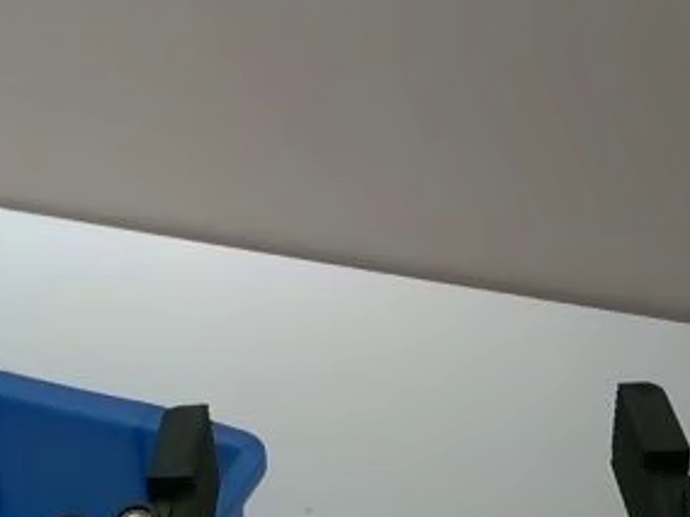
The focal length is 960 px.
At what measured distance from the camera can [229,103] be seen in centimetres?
61.9

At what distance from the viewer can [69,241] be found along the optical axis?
664 mm

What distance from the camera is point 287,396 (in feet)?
1.681

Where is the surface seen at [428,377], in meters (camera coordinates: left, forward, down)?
(-0.046, 0.526, 0.064)

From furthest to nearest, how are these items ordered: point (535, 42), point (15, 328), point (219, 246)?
point (219, 246) → point (15, 328) → point (535, 42)

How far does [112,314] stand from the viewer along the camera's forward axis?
1.911ft

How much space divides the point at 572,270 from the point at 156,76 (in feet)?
0.970

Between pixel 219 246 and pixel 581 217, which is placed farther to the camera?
pixel 219 246

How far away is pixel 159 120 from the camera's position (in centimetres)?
64.2

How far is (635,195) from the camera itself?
55.4cm

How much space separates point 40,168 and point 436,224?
29.3 centimetres

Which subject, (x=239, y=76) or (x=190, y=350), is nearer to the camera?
(x=190, y=350)

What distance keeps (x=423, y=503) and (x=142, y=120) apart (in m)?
0.337

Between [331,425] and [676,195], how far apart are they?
0.239 meters

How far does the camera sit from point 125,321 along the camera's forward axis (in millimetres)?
577

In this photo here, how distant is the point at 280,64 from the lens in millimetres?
594

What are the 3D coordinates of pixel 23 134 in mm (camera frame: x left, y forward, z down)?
(228, 685, -89)

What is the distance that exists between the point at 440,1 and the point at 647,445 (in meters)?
0.428

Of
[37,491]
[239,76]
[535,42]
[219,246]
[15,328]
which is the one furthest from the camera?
[219,246]

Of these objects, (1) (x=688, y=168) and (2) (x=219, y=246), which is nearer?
(1) (x=688, y=168)

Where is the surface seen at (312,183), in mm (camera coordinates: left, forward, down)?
(21, 625, -50)

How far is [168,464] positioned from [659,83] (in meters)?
0.437

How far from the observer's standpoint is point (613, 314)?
0.577 meters
